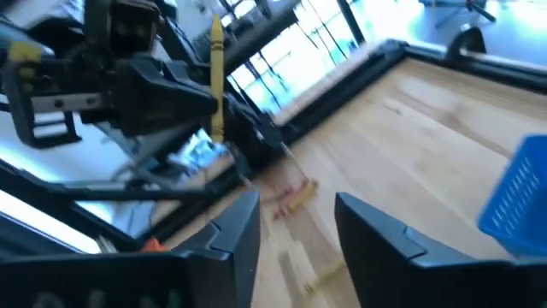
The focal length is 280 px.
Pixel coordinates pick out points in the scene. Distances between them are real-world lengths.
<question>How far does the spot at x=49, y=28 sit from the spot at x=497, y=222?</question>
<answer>Best guess: 43.8 cm.</answer>
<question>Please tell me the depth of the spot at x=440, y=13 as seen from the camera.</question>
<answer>That's 224.8 cm.</answer>
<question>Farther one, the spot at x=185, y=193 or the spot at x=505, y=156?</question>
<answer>The spot at x=185, y=193, by depth.</answer>
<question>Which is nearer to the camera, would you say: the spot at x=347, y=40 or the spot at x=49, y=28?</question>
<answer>the spot at x=49, y=28</answer>
